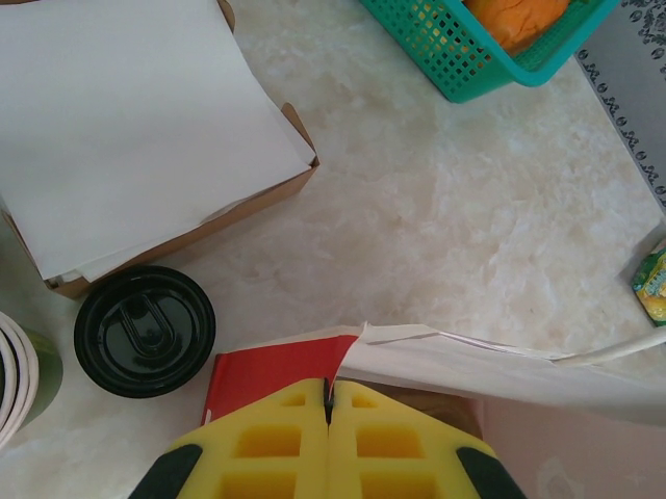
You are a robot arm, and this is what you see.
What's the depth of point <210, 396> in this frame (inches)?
About 11.6 inches.
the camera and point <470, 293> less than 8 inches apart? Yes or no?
No.
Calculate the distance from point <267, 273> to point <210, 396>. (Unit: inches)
About 4.3 inches.
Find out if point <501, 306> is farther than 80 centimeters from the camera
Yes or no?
No.
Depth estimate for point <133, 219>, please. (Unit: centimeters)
About 28.1 centimeters.
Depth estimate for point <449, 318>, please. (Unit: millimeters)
About 400 millimeters.
